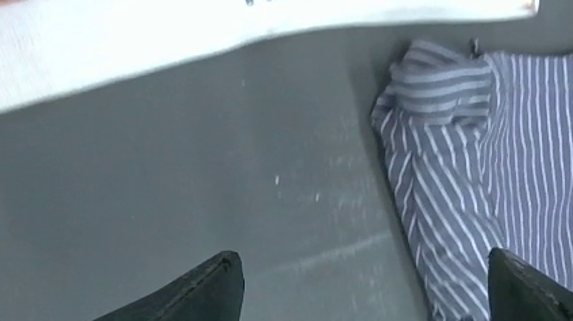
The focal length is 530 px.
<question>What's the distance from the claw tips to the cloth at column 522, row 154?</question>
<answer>Roughly 7.0 inches.</answer>
